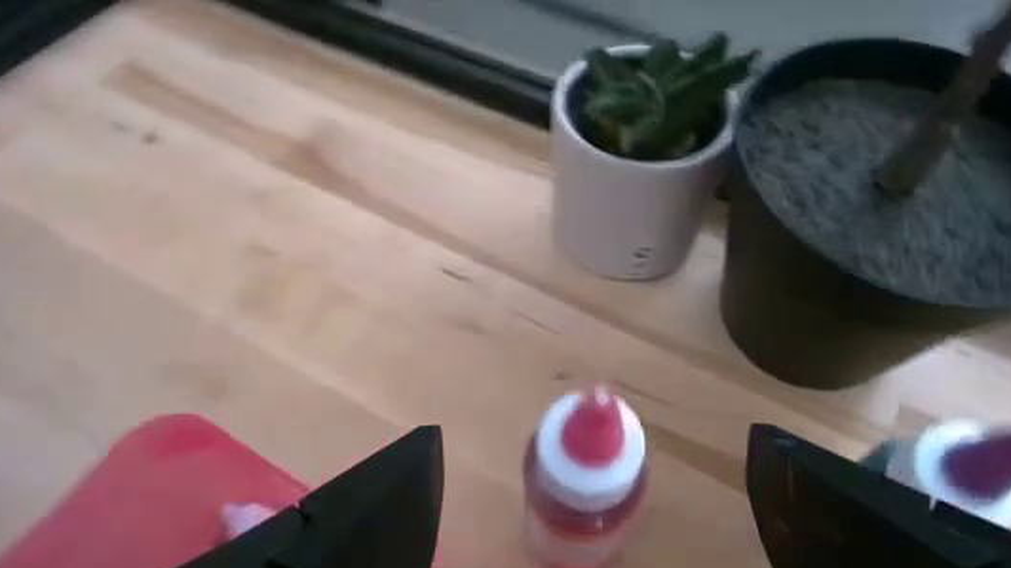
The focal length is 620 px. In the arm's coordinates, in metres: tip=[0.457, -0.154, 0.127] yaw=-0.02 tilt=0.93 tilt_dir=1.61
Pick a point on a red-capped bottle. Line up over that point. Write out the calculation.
Red-capped bottle: at (586, 472)
Going straight down, the gripper lands at: (604, 547)
Error right in the picture ≈ -0.004 m
Error up in the picture ≈ 0.011 m
Picture right, in the arm's axes = (cos(yaw), sin(yaw)) = (cos(-0.02), sin(-0.02)) = (1.000, -0.020)
Picture up, in the arm's axes = (-sin(yaw), cos(yaw)) = (0.020, 1.000)
Move = error right × picture right + error up × picture up = -0.004 × (1.000, -0.020) + 0.011 × (0.020, 1.000) = (-0.004, 0.011) m
Goal = tip + move = (0.457, -0.154) + (-0.004, 0.011) = (0.453, -0.143) m
Length of the move = √((-0.004)² + 0.011²) = 0.012 m
Lined up before the move (within 0.02 m)? 0.012 < 0.02, so yes
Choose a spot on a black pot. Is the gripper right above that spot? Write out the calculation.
Black pot: at (823, 329)
Going straight down, the gripper lands at: (604, 547)
Error right in the picture ≈ 0.079 m
Error up in the picture ≈ 0.076 m
Picture right, in the arm's axes = (cos(yaw), sin(yaw)) = (cos(-0.02), sin(-0.02)) = (1.000, -0.020)
Picture up, in the arm's axes = (-sin(yaw), cos(yaw)) = (0.020, 1.000)
Move = error right × picture right + error up × picture up = 0.079 × (1.000, -0.020) + 0.076 × (0.020, 1.000) = (0.081, 0.074) m
Goal = tip + move = (0.457, -0.154) + (0.081, 0.074) = (0.538, -0.080) m
Length of the move = √(0.081² + 0.074²) = 0.110 m
Lined up (within 0.02 m)? 0.110 ≥ 0.02, so no
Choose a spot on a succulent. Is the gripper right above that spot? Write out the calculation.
Succulent: at (654, 95)
Going straight down, the gripper lands at: (604, 547)
Error right in the picture ≈ 0.025 m
Error up in the picture ≈ 0.157 m
Picture right, in the arm's axes = (cos(yaw), sin(yaw)) = (cos(-0.02), sin(-0.02)) = (1.000, -0.020)
Picture up, in the arm's axes = (-sin(yaw), cos(yaw)) = (0.020, 1.000)
Move = error right × picture right + error up × picture up = 0.025 × (1.000, -0.020) + 0.157 × (0.020, 1.000) = (0.028, 0.157) m
Goal = tip + move = (0.457, -0.154) + (0.028, 0.157) = (0.485, 0.003) m
Length of the move = √(0.028² + 0.157²) = 0.159 m
Lined up (within 0.02 m)? 0.159 ≥ 0.02, so no
